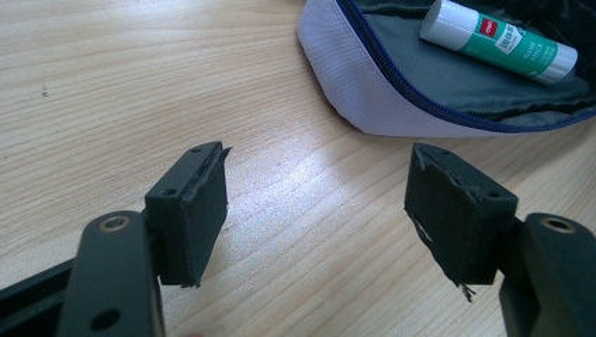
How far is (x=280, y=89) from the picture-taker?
0.168m

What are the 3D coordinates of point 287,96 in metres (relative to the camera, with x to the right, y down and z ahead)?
(-0.006, -0.040, 0.167)

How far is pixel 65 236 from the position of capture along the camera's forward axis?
11.3 centimetres

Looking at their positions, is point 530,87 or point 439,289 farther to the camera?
point 530,87

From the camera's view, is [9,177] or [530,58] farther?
[530,58]

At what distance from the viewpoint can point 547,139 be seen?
0.654 ft

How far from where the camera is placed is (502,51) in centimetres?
19.5

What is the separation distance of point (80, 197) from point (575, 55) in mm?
289

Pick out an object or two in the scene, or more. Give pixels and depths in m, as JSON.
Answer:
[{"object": "worktop", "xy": [141, 84], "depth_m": 0.150}]

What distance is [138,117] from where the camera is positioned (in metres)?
0.142

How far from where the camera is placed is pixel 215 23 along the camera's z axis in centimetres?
18.1

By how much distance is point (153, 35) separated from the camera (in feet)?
0.545

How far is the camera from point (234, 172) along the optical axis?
0.458 ft

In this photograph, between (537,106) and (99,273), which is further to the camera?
(537,106)

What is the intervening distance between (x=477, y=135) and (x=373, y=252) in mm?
77

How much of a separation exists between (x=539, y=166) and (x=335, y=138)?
0.432 feet

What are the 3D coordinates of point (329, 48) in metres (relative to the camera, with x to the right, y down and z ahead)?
(0.016, -0.062, 0.156)

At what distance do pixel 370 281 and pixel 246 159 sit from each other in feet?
0.254
